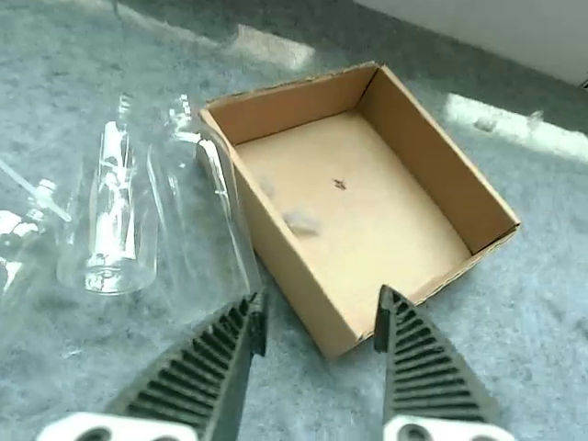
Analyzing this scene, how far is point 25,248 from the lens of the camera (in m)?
0.20

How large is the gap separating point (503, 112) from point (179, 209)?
331mm

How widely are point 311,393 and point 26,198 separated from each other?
180 millimetres

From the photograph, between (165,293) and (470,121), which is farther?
(470,121)

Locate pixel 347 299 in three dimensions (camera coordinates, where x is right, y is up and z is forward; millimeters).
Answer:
(26, -46, 245)

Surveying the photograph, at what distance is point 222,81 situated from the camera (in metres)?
0.31

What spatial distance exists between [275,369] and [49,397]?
10.1cm

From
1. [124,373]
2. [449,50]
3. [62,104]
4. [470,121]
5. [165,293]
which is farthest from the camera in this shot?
[449,50]

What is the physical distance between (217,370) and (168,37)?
0.29 meters

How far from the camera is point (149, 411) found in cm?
7.9

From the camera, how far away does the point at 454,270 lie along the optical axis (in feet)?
0.87

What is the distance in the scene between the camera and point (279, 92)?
26.6 centimetres

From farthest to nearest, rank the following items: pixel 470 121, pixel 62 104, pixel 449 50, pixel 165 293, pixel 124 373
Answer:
1. pixel 449 50
2. pixel 470 121
3. pixel 62 104
4. pixel 165 293
5. pixel 124 373

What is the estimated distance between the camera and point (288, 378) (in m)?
0.21

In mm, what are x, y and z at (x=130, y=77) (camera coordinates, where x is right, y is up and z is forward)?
(-118, 98, 283)

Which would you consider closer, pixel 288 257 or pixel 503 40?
pixel 288 257

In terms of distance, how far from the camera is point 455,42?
1.469 ft

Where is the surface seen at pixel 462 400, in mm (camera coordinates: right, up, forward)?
(31, -36, 83)

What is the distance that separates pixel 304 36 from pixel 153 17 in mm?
126

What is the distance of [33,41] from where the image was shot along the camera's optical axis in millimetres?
272

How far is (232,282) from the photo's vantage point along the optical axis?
9.06 inches

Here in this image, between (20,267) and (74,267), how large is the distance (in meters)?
0.02
